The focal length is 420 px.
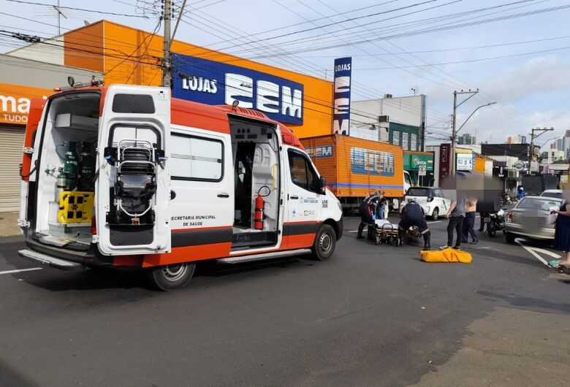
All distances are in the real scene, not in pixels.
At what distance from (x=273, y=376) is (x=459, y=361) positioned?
1.87 metres

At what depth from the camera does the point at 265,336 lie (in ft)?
15.1

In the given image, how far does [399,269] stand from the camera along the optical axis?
8.48 metres

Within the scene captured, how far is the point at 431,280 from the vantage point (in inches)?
303

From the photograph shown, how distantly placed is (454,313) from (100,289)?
499 centimetres

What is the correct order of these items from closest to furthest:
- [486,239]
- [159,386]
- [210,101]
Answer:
1. [159,386]
2. [486,239]
3. [210,101]

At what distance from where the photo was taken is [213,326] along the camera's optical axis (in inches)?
190

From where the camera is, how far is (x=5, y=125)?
1544 cm

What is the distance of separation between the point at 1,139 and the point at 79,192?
11.4 metres

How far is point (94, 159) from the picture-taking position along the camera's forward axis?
695 cm

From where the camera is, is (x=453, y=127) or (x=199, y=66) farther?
(x=453, y=127)

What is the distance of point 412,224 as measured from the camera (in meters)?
11.4

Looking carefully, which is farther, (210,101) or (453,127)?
(453,127)

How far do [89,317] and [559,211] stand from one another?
8685 millimetres

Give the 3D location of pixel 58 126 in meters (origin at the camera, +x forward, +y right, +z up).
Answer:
(6.48, -3.48, 1.02)

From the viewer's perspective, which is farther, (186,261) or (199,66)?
(199,66)

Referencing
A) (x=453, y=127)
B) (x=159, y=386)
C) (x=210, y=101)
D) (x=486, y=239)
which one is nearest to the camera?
(x=159, y=386)

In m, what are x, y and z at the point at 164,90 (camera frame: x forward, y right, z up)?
(5.48, -1.56, 1.34)

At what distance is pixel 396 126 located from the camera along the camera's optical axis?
146ft

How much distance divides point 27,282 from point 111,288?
137 centimetres

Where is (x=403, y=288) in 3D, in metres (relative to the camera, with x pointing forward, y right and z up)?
(7.03, 1.97, -1.57)

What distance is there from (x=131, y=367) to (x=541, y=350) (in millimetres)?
4154

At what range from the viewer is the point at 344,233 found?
546 inches
